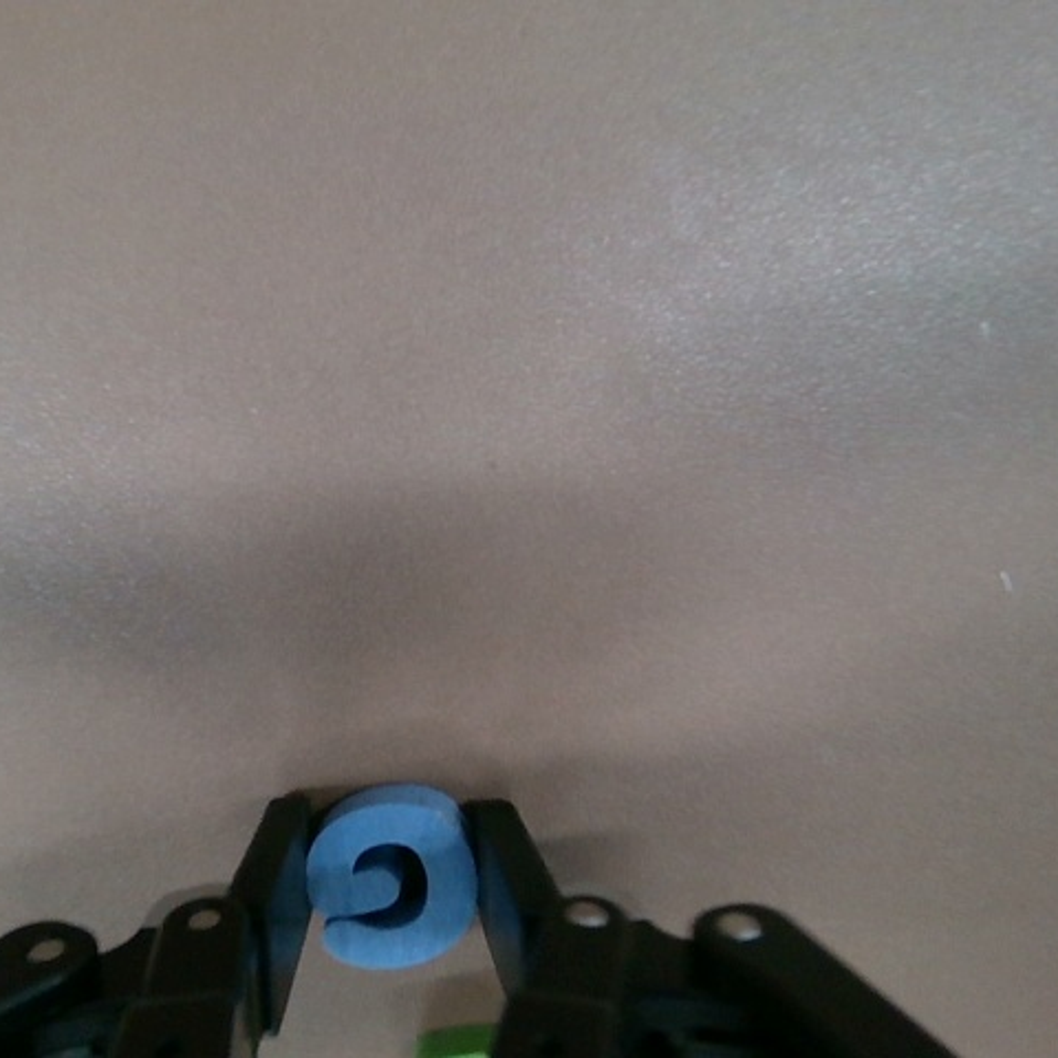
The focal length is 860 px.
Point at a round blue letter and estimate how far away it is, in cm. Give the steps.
Location: (393, 878)
Opposite edges: (370, 790), (414, 965)
Apparent size = √((414 − 370)² + (965 − 790)²) = 180 px
Actual size ≈ 3.1 cm
Depth = focal length × actual size ÷ apparent size = 860 × 3.1 ÷ 180 = 14.8 cm
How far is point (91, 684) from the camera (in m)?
0.159
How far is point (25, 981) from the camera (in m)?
0.101
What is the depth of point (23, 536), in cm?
15.7
